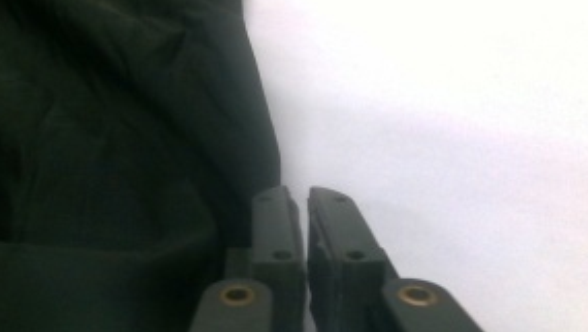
Ranking the point at (62, 87) and the point at (234, 234) by distance from the camera, which comes out farther?
I think the point at (62, 87).

What is the distance between the camera and the point at (508, 229)?
Approximately 14.1 centimeters.

Estimate the distance between the camera and the point at (434, 139).
15.8 centimeters or so.

Please report the distance between the lens and the point at (576, 112).
About 17.3 centimeters.

I want to know how far the point at (434, 139) is from the point at (508, 229).
That's roughly 3.8 centimeters.

